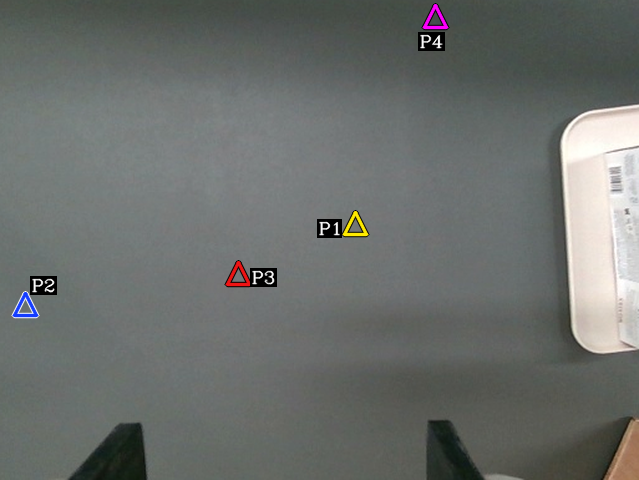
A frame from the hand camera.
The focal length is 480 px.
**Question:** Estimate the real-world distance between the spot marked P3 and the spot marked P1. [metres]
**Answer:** 0.143 m

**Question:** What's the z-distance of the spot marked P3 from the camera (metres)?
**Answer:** 0.544 m

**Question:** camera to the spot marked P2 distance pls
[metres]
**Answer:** 0.551 m

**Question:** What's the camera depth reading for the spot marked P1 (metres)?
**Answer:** 0.539 m

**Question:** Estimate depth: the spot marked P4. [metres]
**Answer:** 0.524 m

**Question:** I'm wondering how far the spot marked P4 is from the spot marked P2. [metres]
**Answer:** 0.558 m

